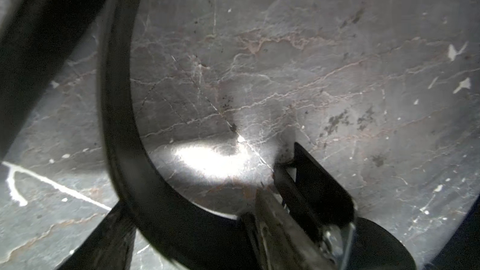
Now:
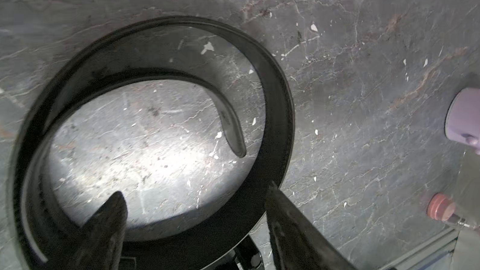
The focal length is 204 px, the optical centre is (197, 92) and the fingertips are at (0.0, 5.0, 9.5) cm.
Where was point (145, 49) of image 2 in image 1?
[394, 89]
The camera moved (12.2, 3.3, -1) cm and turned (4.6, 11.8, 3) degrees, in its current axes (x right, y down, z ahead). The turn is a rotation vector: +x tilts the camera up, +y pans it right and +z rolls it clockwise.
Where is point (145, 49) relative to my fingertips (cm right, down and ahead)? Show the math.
Same point in image 1: (394, 89)
Lens distortion: small
Corrected for the turn = (394, 89) rotated by (-4.6, -11.8, -3) degrees = (326, 97)
Parallax in x = 326 - 145 = 181 px
Pixels from centre = 326 - 197 = 129 px
Depth = (focal length × move right - pixels from centre × move ahead) / parallax = (204 × 12.2 - 129 × (-1)) / 181 = (2488.8 - (-129)) / 181 = 2617.8 / 181 = 14.5 cm
Right of the camera ≈ -3.7 cm
Down from the camera ≈ -2.9 cm
From the fingertips = (right, down, depth) - fingertips = (-3.7, -2.9, 14.5) - (0.0, 5.0, 9.5) = (-3.7, -7.9, 5.0) cm
Is that point where the fingertips would close? no
